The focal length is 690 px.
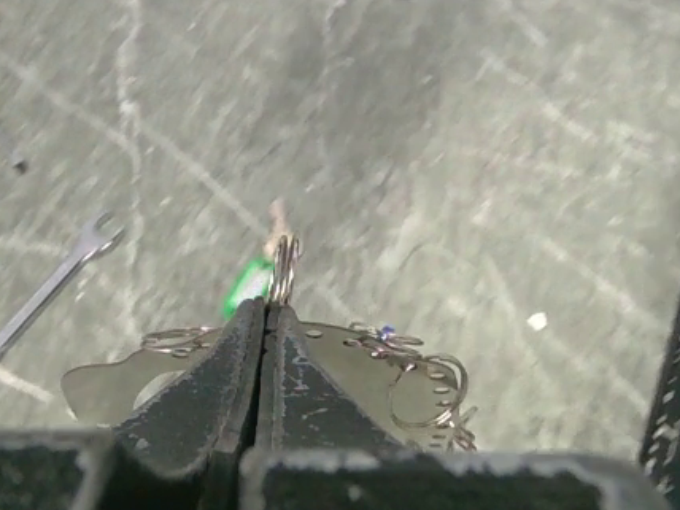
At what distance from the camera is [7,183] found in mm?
530

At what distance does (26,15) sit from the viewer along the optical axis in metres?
0.64

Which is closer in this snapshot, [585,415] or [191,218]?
[585,415]

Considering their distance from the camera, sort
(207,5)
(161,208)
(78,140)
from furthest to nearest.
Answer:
1. (207,5)
2. (78,140)
3. (161,208)

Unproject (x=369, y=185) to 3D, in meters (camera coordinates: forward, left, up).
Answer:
(0.495, -0.020, 0.050)

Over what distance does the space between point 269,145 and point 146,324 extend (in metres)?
0.17

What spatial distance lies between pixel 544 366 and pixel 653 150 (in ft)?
0.60

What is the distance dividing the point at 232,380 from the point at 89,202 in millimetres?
452

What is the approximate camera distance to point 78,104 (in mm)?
568

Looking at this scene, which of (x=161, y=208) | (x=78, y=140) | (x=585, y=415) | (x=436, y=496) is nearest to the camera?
(x=436, y=496)

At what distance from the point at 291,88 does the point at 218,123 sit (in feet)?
0.22

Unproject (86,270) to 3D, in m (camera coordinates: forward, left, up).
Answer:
(0.480, 0.181, -0.011)

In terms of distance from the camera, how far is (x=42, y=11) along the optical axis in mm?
638

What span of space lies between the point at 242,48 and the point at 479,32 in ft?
0.65

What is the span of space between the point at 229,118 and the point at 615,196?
0.29 meters

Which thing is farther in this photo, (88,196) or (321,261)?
(88,196)

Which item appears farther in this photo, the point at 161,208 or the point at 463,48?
the point at 463,48

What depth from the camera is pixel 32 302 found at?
46.8cm

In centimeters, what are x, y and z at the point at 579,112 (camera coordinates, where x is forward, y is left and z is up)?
(51.1, -17.5, 10.5)

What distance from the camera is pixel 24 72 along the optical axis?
1.955 feet

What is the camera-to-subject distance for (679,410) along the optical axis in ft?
1.29

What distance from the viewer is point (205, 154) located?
525 millimetres

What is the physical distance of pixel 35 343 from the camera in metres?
0.45
